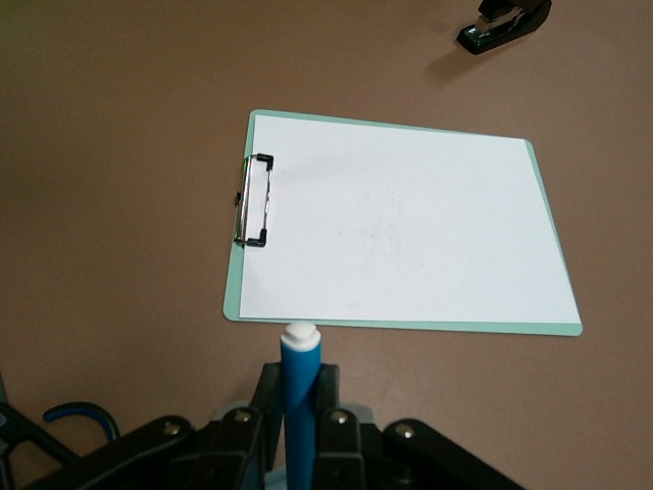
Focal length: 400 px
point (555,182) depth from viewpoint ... 42.0 centimeters
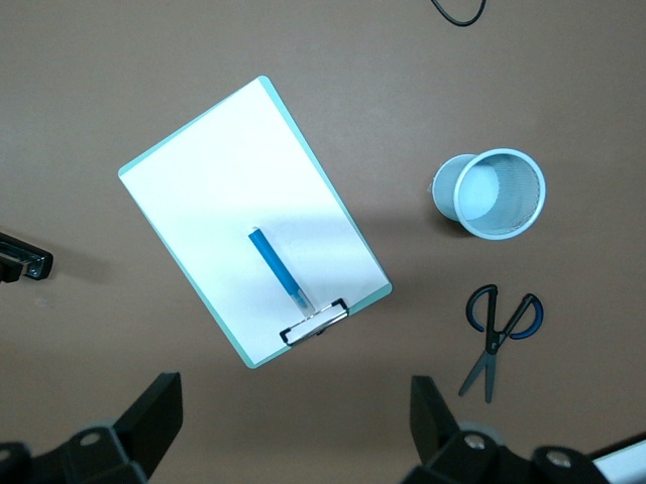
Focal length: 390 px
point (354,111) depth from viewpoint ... 46.5 centimeters
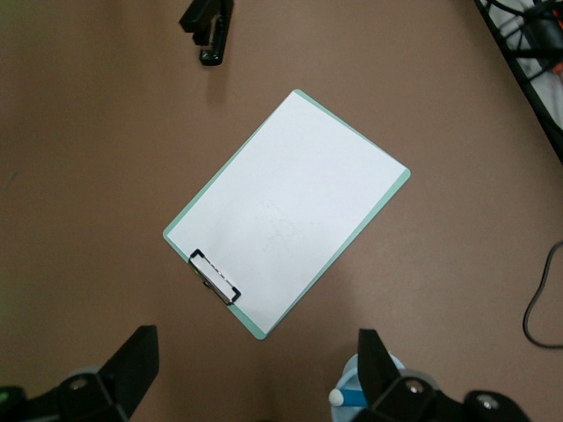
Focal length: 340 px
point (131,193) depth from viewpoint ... 55.2 centimeters
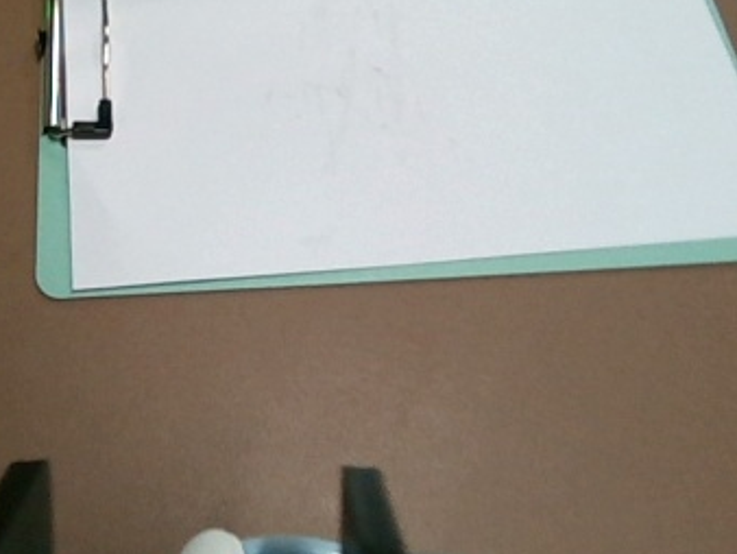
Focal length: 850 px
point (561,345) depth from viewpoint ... 33.0 centimeters
